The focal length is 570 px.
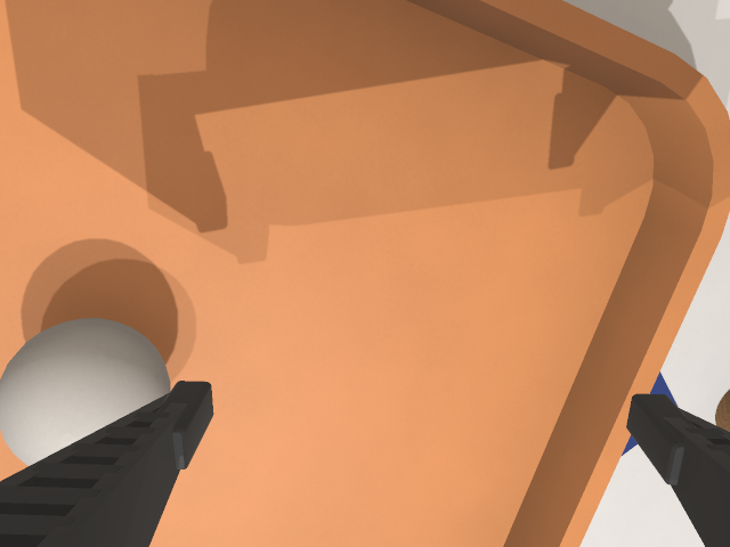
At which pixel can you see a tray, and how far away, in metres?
(365,247), 0.170 metres

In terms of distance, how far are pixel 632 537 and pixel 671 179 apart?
0.15 meters

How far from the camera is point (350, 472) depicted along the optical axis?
0.19 metres

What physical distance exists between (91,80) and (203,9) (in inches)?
1.30

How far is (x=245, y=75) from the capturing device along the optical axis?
15.0cm

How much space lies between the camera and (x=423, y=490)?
0.20 m

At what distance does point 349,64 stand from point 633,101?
0.09 meters

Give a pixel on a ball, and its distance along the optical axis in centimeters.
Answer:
(75,384), 12.6 centimeters

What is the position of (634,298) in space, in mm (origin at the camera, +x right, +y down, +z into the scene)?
(87, 8, 184)

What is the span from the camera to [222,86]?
0.490ft

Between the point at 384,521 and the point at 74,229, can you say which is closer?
the point at 74,229

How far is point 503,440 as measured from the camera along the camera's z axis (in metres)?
0.20

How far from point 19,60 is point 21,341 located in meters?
0.07

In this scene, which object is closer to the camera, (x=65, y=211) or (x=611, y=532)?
(x=65, y=211)

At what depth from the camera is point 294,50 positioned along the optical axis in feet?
0.49

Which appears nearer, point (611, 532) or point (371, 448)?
point (371, 448)

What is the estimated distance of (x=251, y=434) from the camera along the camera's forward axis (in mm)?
178

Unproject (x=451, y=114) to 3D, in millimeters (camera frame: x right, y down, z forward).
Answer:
(25, -46, 165)

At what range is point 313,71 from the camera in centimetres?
15.3
